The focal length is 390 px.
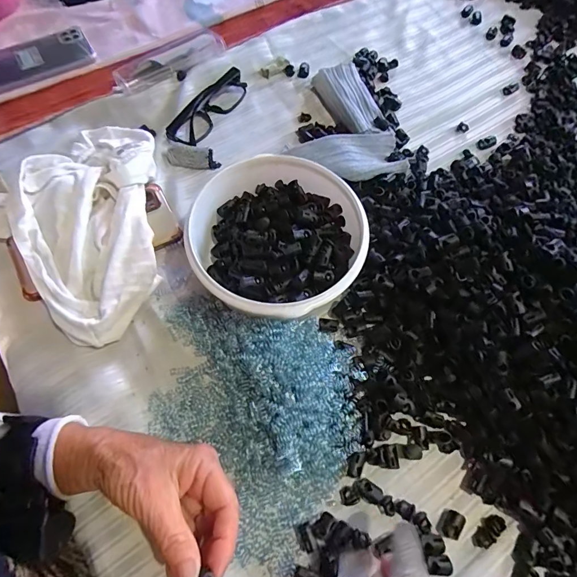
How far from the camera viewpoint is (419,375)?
36.5 centimetres

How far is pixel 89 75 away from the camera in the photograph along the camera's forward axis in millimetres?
594

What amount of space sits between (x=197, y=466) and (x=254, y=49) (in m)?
0.571

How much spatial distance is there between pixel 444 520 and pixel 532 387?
0.131m

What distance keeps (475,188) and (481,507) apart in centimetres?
31.5

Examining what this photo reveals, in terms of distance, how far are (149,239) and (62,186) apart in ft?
0.397

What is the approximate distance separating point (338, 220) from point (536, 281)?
184 mm

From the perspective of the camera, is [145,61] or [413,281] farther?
[145,61]

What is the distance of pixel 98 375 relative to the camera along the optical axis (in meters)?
0.355

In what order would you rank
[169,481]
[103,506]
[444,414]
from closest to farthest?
[169,481] < [103,506] < [444,414]

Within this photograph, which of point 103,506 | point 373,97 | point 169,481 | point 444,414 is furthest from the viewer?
point 373,97

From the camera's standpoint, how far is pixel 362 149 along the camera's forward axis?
444 mm

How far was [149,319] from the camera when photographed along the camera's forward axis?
389mm

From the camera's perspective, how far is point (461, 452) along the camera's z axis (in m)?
0.348

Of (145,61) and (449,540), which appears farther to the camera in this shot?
(145,61)

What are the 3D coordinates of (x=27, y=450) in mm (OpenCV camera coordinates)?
(-196, 121, 290)

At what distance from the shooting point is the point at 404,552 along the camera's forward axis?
263 mm

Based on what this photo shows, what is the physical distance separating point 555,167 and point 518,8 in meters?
0.369

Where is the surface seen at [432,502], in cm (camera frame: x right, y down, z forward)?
(12.0, 17.7, 33.4)

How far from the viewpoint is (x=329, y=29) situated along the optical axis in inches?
23.79

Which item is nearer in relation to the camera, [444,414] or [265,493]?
[265,493]

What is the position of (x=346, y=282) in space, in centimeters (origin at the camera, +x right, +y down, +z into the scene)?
(4.9, -0.6, 32.9)

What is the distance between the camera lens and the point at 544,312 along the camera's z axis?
341mm
